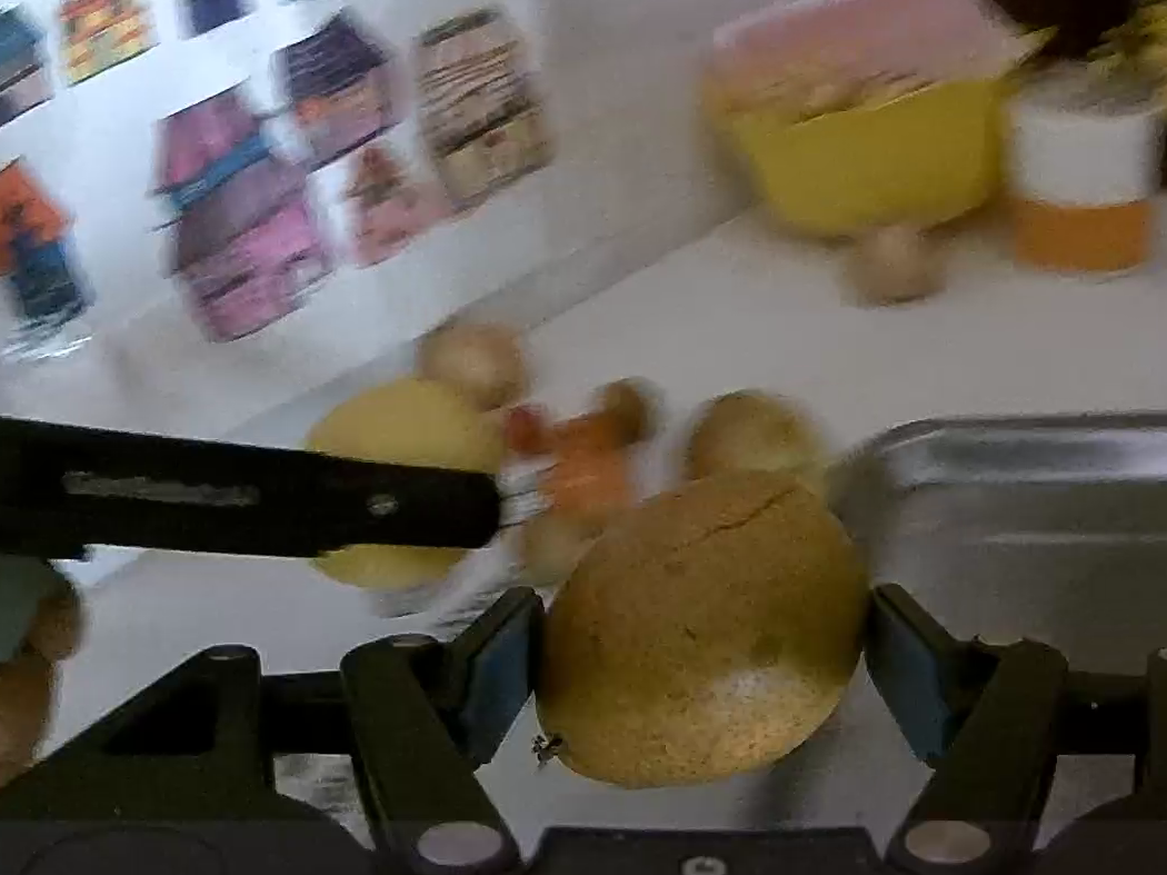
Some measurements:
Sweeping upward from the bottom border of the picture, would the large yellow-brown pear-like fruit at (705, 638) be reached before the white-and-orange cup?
yes
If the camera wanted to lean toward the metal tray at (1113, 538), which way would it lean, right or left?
right
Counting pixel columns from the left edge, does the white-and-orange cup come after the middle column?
yes
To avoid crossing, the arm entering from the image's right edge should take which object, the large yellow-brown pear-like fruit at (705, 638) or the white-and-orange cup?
the white-and-orange cup
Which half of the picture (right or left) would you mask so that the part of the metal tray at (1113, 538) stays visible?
left
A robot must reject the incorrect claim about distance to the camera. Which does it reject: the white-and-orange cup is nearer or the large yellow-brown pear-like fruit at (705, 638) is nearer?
the white-and-orange cup is nearer
